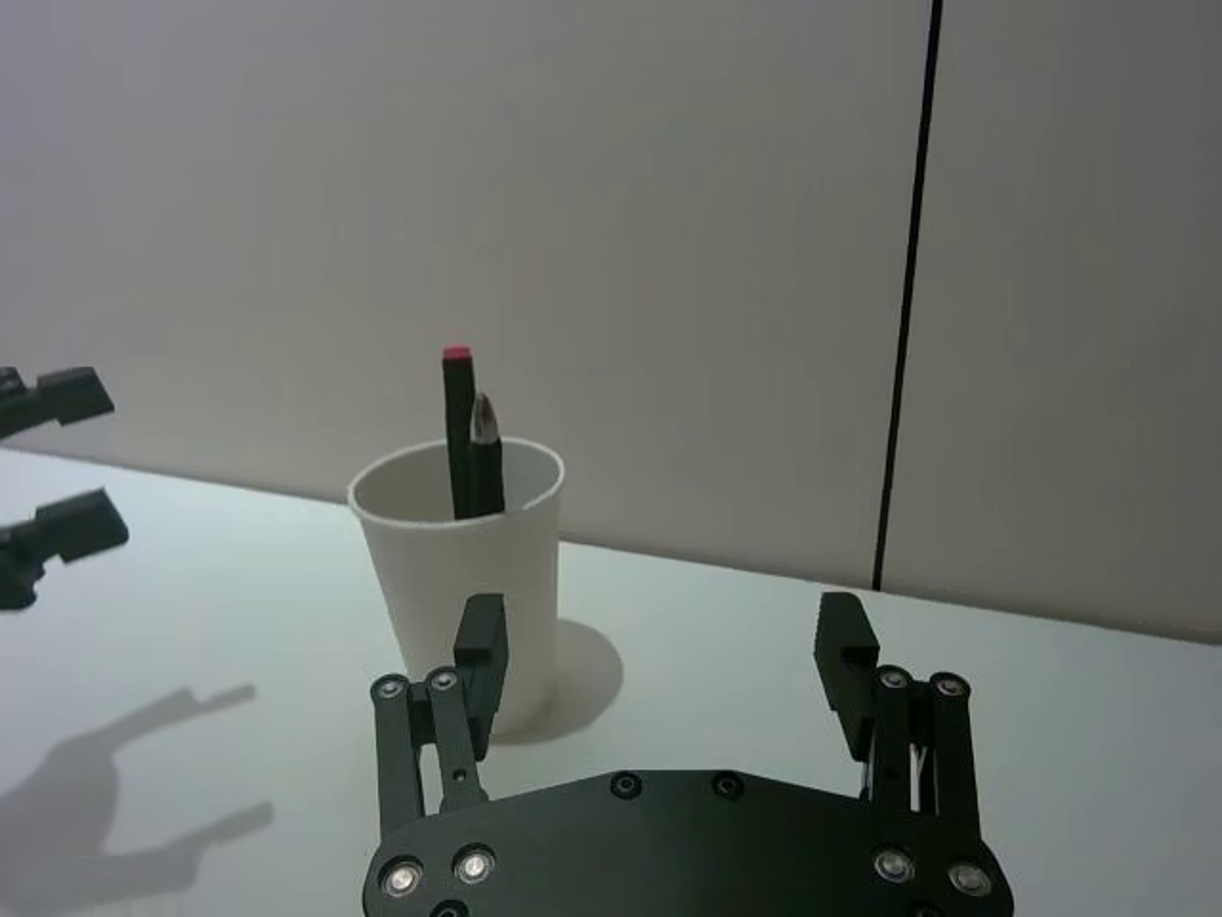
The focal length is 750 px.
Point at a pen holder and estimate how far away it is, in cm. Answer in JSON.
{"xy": [434, 558], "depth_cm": 27.6}
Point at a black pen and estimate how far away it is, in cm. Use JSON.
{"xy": [485, 430], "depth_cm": 30.3}
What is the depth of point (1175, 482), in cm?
34.7
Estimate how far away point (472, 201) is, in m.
0.424
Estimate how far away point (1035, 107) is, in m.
0.311
